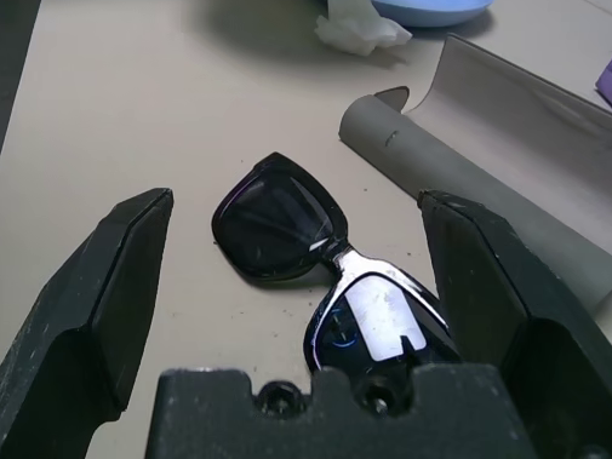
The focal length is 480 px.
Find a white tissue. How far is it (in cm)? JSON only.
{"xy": [353, 28], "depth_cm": 36.3}
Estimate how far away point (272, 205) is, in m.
0.213
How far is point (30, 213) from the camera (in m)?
0.210
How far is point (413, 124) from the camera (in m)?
0.257
